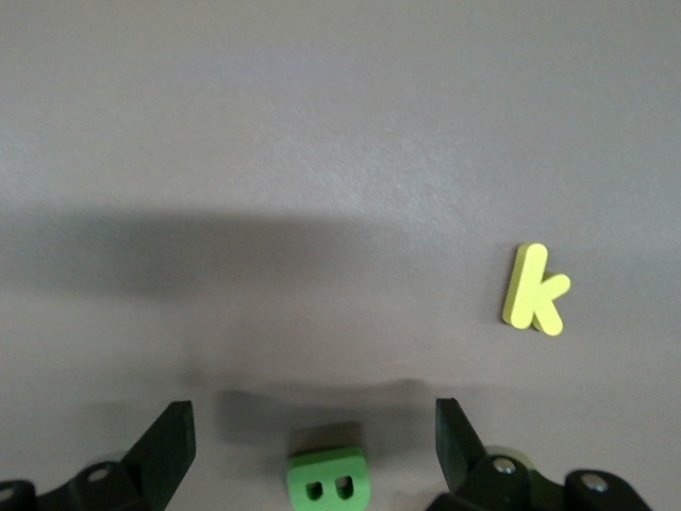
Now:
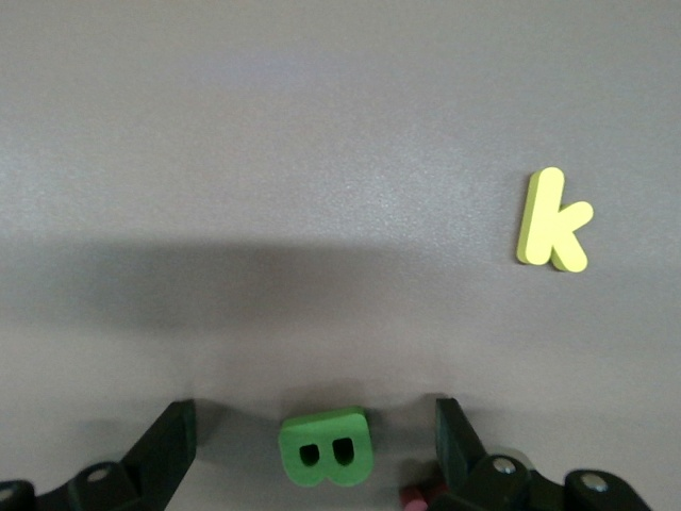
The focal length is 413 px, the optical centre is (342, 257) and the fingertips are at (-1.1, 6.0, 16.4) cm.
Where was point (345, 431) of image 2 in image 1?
[346, 469]
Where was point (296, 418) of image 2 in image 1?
[302, 457]
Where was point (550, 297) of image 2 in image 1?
[530, 354]
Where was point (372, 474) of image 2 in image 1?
[369, 505]
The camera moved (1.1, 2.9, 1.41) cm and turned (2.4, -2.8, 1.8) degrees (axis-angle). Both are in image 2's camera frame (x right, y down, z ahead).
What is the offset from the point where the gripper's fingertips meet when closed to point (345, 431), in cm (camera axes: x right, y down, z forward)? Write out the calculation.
In image 1: (346, 469)
Lens distortion: small
Corrected for the turn = (346, 469) rotated by (-2.4, 2.8, -1.8) degrees = (374, 491)
Parallax in y = 491 - 431 = 60 px
Pixels from centre = 491 - 257 = 234 px
Depth = (focal length · move down - pixels from centre · move ahead) / parallax = (413 · 2.9 - 234 · 1.41) / 60 = (1197.7 - 329.94) / 60 = 867.76 / 60 = 14.5 cm
Right of the camera = (x - centre x) · depth / focal length = (345 - 342) · 14.5 / 413 = 0.1 cm
Down from the camera = (y - centre y) · depth / focal length = (431 - 257) · 14.5 / 413 = 6.1 cm
From the fingertips = (right, down, depth) - fingertips = (0.1, 6.1, 14.5) - (-1.1, 6.0, 16.4) = (1.2, 0.1, -1.9) cm
Would closing now pinch that exact spot? yes
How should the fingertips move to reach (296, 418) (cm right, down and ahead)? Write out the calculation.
In image 1: (302, 457)
Lens distortion: small
Corrected for the turn = (302, 457) rotated by (-2.4, 2.8, -1.8) degrees = (328, 479)
Parallax in y = 479 - 418 = 61 px
Pixels from centre = 479 - 257 = 222 px
Depth = (focal length · move down - pixels from centre · move ahead) / parallax = (413 · 2.9 - 222 · 1.41) / 61 = (1197.7 - 313.02) / 61 = 884.68 / 61 = 14.5 cm
Right of the camera = (x - centre x) · depth / focal length = (296 - 342) · 14.5 / 413 = -1.6 cm
Down from the camera = (y - centre y) · depth / focal length = (418 - 257) · 14.5 / 413 = 5.7 cm
From the fingertips = (right, down, depth) - fingertips = (-1.6, 5.7, 14.5) - (-1.1, 6.0, 16.4) = (-0.5, -0.3, -1.9) cm
Would closing now pinch that exact spot? yes
